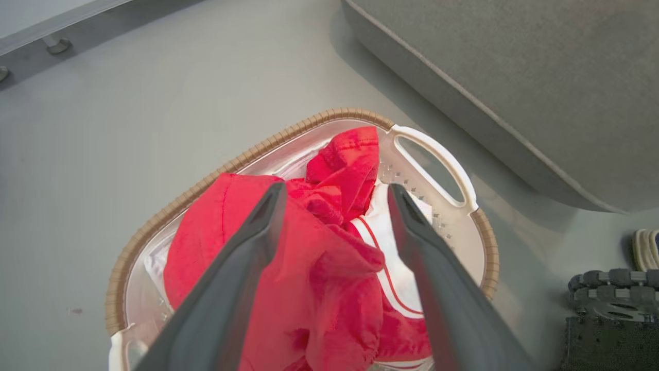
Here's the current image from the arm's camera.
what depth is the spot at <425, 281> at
72 mm
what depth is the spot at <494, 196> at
435 mm
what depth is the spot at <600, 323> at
314 mm
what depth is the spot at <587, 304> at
332 mm
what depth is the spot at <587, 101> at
258 mm
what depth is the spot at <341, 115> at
263 mm
